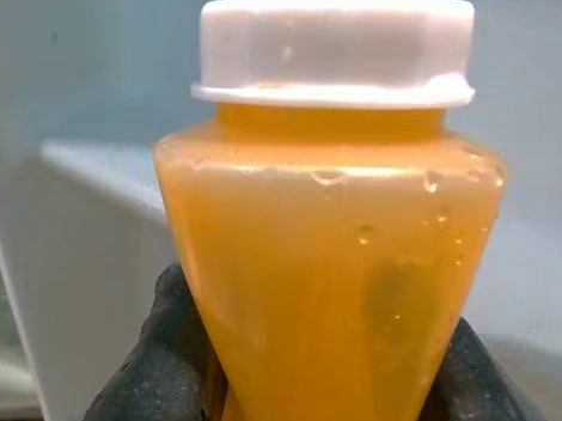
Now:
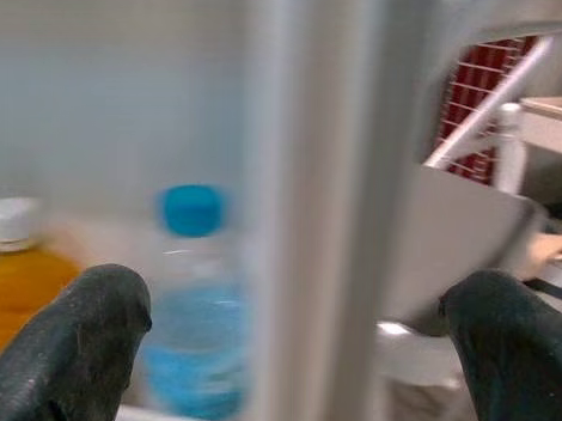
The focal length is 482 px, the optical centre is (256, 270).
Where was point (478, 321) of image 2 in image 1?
on the gripper
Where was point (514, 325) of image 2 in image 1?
on the gripper
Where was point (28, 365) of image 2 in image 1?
on the gripper
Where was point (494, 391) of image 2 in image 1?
on the gripper
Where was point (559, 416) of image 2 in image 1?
on the gripper
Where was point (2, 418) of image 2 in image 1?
on the gripper
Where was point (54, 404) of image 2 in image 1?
on the gripper
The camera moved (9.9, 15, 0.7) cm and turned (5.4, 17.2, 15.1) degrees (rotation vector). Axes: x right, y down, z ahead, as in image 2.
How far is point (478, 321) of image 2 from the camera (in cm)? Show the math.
Same point in image 1: it moves with the camera, so can't triangulate
Depth ≈ 8.8 cm
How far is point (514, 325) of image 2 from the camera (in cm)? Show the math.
Same point in image 1: it moves with the camera, so can't triangulate
Depth ≈ 7.7 cm
